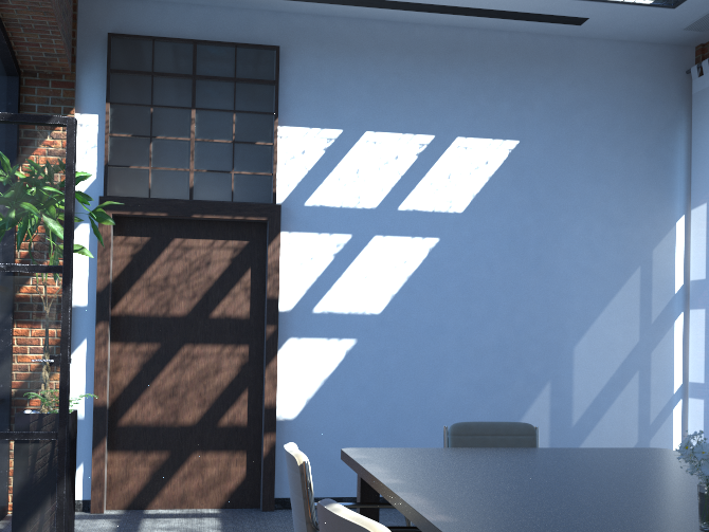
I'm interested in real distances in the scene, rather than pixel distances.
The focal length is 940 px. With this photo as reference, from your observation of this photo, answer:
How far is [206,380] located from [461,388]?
2087 millimetres

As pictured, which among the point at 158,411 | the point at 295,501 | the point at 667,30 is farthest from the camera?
the point at 667,30

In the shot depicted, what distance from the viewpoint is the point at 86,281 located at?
7.31m

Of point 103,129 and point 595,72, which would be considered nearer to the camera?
point 103,129

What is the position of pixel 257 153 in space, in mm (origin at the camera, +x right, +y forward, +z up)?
(-769, 7550, 889)

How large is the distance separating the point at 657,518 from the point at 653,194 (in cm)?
558

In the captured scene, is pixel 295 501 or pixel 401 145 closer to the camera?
pixel 295 501

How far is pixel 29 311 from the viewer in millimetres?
4719

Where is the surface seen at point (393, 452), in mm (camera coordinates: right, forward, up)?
(194, 4653, -934)

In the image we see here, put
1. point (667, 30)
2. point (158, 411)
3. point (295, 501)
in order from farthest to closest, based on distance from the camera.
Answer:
point (667, 30) > point (158, 411) > point (295, 501)

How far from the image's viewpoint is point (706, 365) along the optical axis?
767cm

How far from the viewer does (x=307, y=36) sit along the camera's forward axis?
7736mm

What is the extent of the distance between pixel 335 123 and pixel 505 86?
58.6 inches

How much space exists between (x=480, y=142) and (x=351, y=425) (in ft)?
8.51

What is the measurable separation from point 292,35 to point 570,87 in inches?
94.3

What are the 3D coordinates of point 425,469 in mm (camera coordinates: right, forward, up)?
(312, 4052, -889)

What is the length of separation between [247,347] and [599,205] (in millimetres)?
3226

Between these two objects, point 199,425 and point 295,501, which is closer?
point 295,501

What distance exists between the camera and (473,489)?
352 cm

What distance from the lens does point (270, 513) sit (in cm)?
723

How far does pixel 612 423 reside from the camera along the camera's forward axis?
7.91m

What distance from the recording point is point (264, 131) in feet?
24.8

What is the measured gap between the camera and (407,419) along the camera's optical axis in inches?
300
